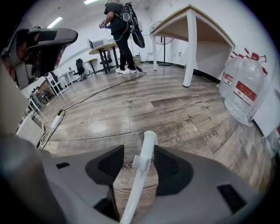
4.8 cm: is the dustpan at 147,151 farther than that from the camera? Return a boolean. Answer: True
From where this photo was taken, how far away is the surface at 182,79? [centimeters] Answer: 71.1
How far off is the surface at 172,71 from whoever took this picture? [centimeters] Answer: 105.5
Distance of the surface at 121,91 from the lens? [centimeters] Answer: 57.4
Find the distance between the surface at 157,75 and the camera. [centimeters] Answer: 86.6
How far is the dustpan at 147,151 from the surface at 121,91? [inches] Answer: 22.4
